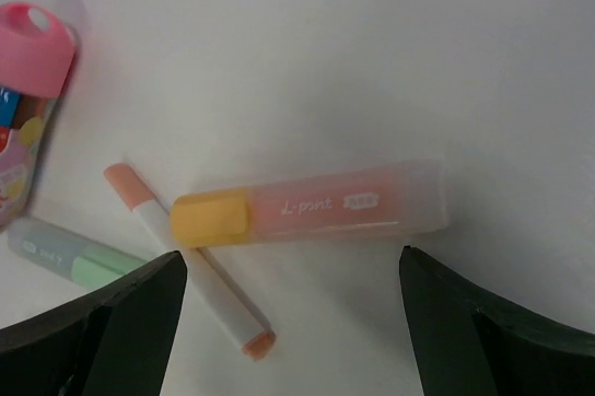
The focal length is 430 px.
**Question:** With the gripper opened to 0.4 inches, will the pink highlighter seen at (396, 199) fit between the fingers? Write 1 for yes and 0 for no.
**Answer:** 0

